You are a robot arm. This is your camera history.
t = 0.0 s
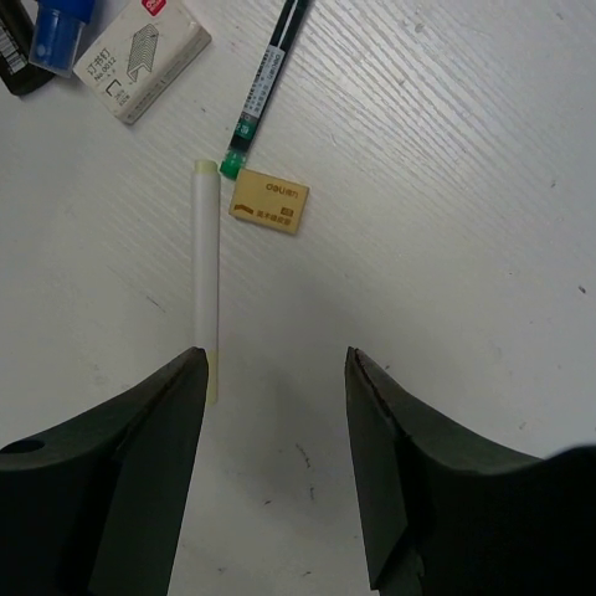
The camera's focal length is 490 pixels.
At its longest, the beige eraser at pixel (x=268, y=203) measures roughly 3.2 centimeters.
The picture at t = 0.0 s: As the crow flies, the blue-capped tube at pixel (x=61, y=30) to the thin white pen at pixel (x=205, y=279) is 12.5 centimeters.
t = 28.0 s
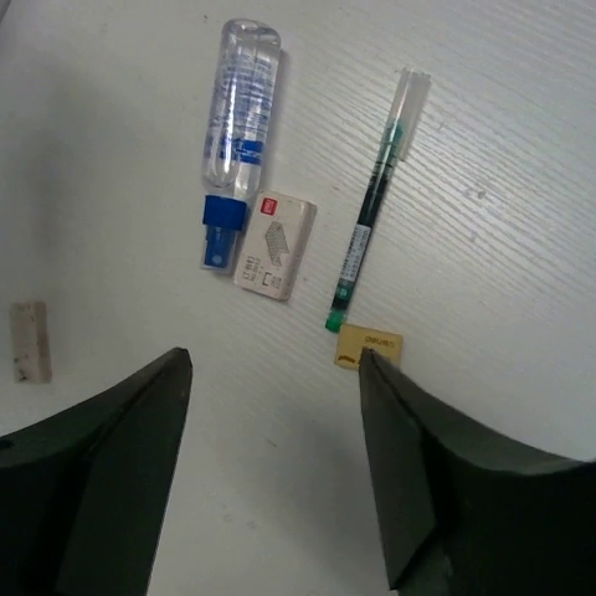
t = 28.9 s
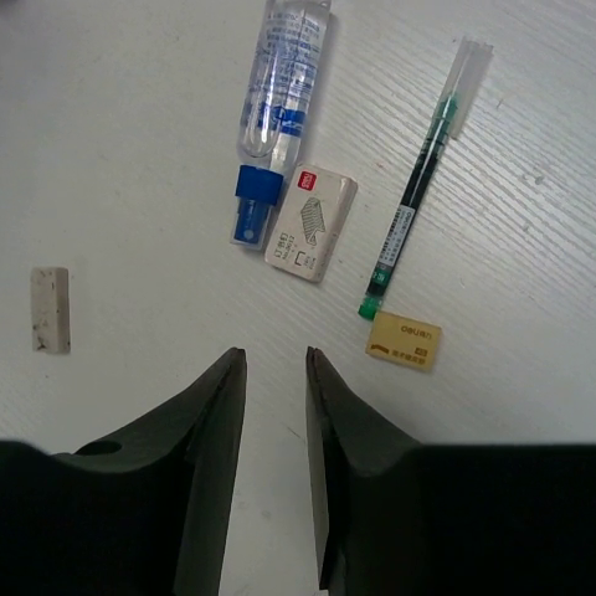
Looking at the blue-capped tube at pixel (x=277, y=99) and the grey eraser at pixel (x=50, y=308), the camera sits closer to the blue-capped tube.
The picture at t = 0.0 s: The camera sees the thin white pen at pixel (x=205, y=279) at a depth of 24.2 centimeters.
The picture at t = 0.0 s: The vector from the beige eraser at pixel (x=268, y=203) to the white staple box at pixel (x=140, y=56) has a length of 8.2 centimeters.
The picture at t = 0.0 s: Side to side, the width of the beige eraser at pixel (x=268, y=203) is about 2.2 centimeters.
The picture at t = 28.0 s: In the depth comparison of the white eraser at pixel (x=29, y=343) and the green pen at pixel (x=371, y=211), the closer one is the green pen.
